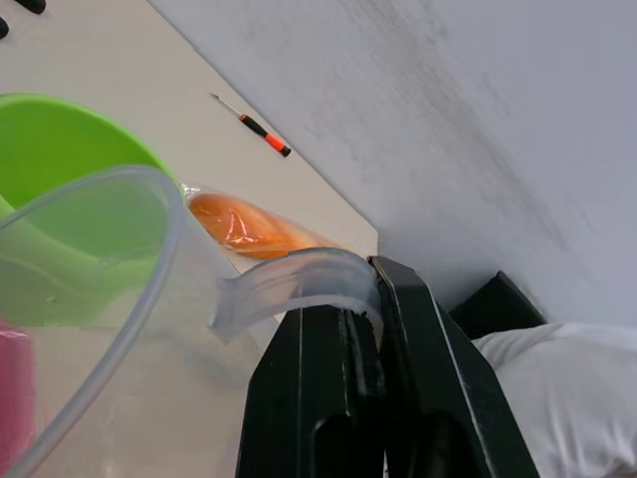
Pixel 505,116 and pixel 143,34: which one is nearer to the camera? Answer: Pixel 143,34
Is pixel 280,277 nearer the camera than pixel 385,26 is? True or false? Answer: True
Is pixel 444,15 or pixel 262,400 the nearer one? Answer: Pixel 262,400
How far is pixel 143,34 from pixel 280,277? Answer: 0.537 m
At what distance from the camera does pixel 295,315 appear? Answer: 0.070 m
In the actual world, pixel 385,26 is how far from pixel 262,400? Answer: 0.609 m
